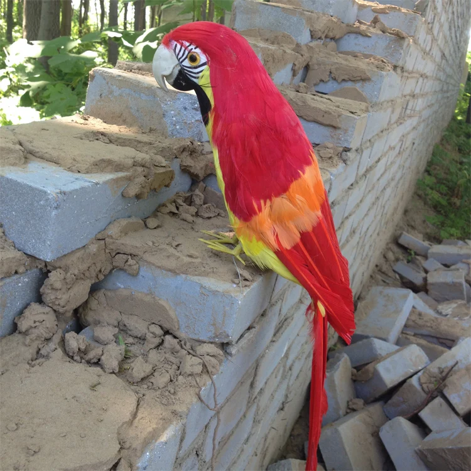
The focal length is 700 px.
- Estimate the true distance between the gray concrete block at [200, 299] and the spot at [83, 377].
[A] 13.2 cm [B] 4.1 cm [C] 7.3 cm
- A
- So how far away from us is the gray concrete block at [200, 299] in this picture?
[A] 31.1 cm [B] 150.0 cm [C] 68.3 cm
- C
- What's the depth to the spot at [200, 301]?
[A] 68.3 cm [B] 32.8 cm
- A
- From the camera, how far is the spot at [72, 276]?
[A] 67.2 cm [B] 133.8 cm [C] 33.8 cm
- A
